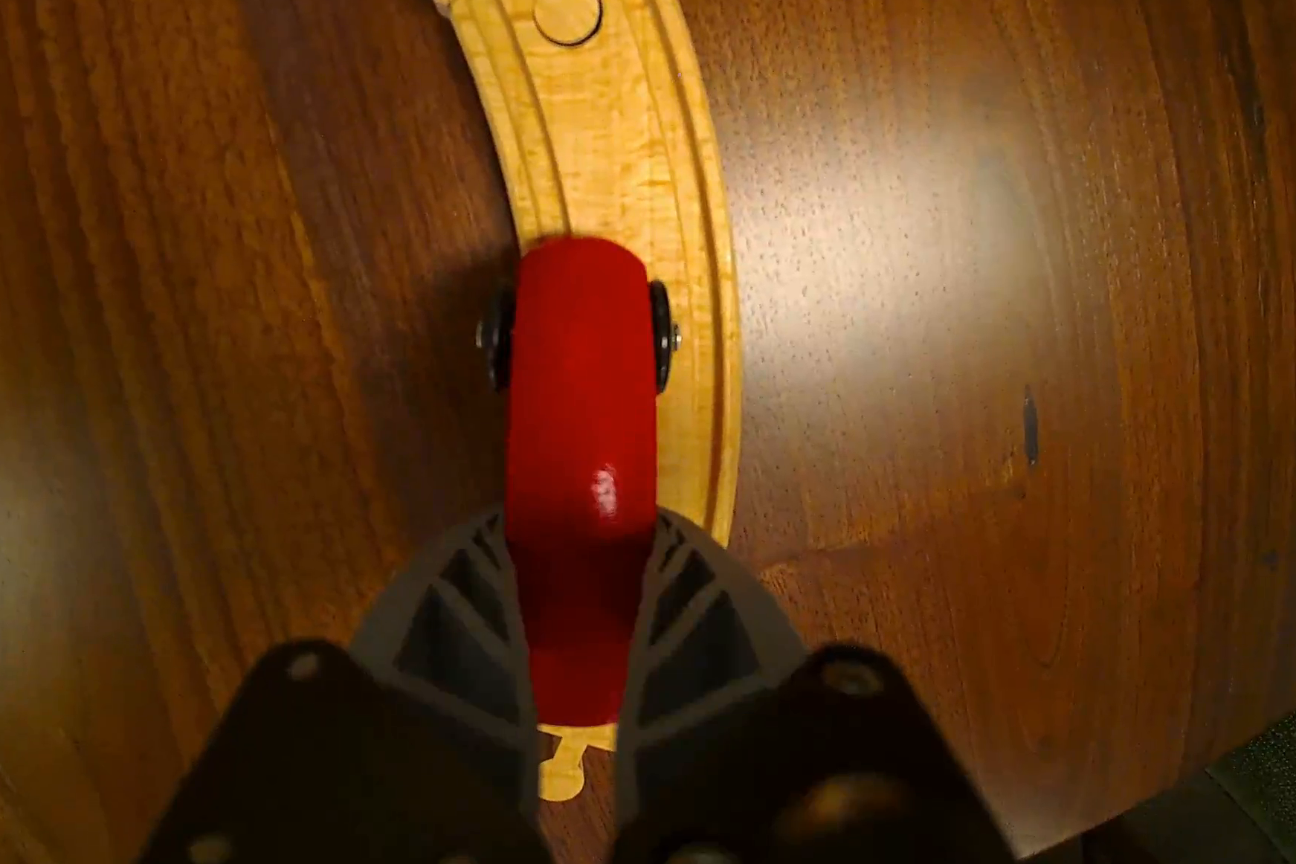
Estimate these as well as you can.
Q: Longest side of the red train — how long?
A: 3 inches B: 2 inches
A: A
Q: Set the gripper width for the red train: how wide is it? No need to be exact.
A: 1 inch.
